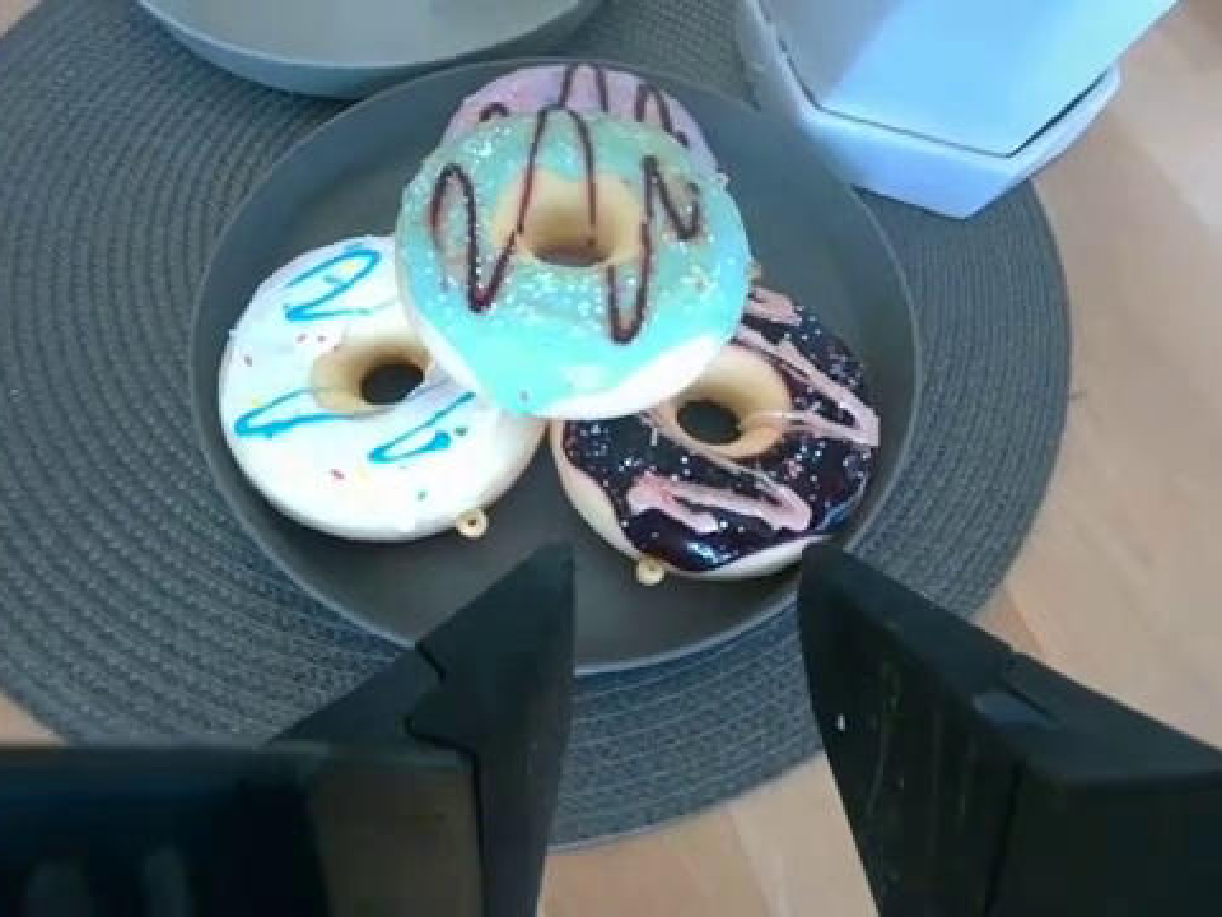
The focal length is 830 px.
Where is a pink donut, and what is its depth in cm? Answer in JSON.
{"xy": [586, 87], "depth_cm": 25.0}
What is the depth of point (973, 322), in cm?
25.9
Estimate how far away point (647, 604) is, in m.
0.209
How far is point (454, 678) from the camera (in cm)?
6.7
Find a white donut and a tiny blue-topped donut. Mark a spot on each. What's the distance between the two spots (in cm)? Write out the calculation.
White donut: at (383, 472), depth ≈ 19.2 cm
Tiny blue-topped donut: at (576, 263), depth ≈ 19.6 cm
Gap across the image ≈ 6.7 cm
Depth gap = 19.6 − 19.2 = 0.4 cm
Total distance = √(gap across the image² + depth gap²) = √(6.7² + 0.4²) = 6.7 cm
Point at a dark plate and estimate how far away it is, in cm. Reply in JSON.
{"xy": [322, 202], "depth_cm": 25.0}
